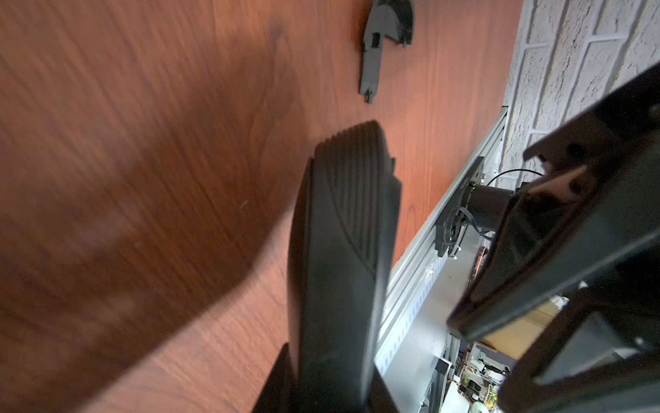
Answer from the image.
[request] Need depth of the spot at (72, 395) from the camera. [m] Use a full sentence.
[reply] The camera is separated from the spot at (72, 395) by 0.074m.
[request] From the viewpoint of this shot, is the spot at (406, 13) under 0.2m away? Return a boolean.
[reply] True
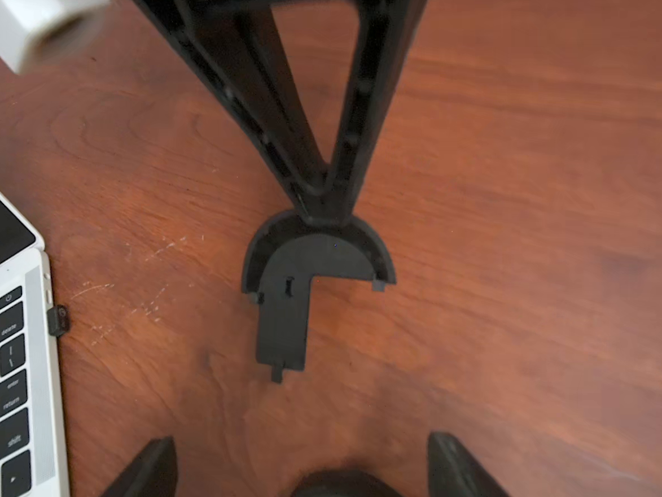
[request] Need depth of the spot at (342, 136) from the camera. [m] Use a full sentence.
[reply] The camera is separated from the spot at (342, 136) by 0.097m.
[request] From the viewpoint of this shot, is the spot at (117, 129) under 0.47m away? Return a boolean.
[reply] True
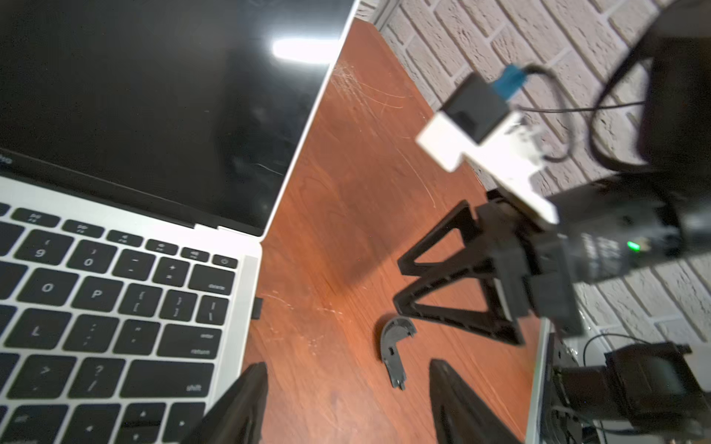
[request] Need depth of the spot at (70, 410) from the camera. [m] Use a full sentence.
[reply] The camera is separated from the spot at (70, 410) by 0.114m.
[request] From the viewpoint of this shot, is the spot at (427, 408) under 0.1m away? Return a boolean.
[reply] False
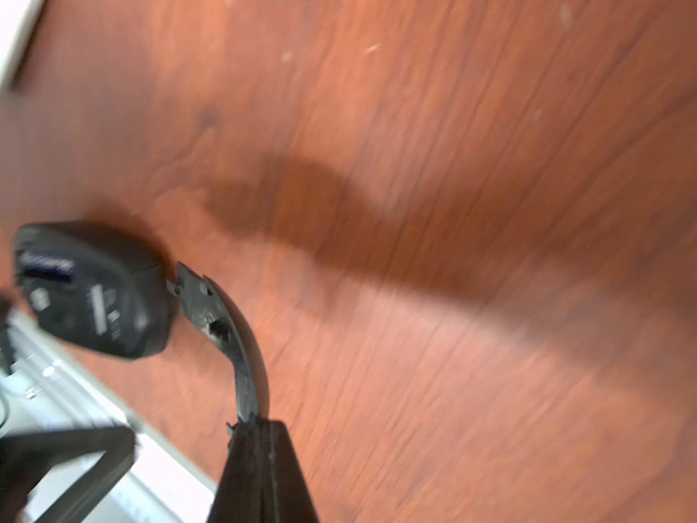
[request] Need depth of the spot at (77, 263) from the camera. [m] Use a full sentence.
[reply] The camera is separated from the spot at (77, 263) by 0.147m.
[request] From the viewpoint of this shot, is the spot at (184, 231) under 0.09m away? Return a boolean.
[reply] False
